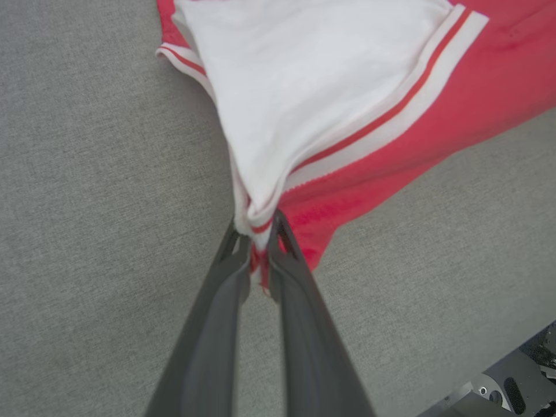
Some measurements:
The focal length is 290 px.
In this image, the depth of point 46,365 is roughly 6 inches.
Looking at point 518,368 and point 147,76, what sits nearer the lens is point 147,76.
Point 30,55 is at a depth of 6 inches.
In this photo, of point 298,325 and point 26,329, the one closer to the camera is point 298,325.
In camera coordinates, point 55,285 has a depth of 6 inches.
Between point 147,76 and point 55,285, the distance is 5 inches.
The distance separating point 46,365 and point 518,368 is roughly 25 inches.
